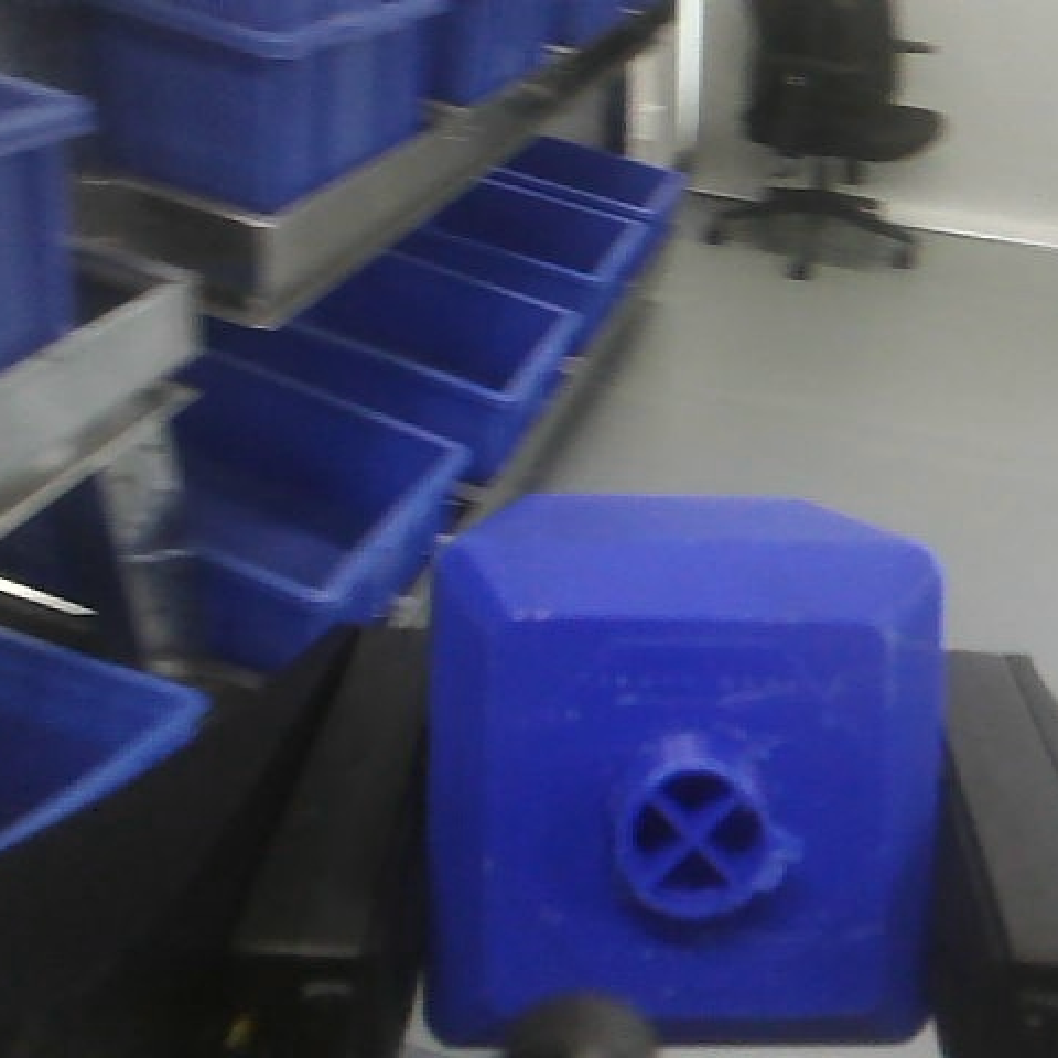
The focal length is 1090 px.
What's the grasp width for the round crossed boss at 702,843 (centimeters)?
1.2 centimeters or so.
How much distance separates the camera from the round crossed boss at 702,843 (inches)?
The camera is 3.4 inches from the round crossed boss at 702,843.
